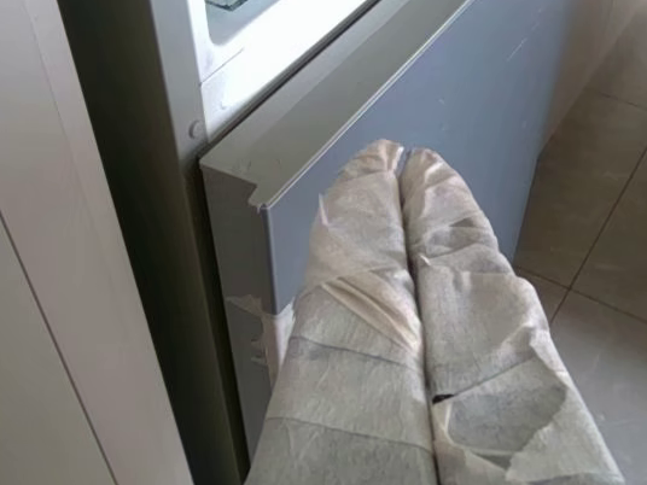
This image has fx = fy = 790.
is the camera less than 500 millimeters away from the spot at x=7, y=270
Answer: yep
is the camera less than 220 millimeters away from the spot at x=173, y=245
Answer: nope
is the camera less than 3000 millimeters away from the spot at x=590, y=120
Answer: yep
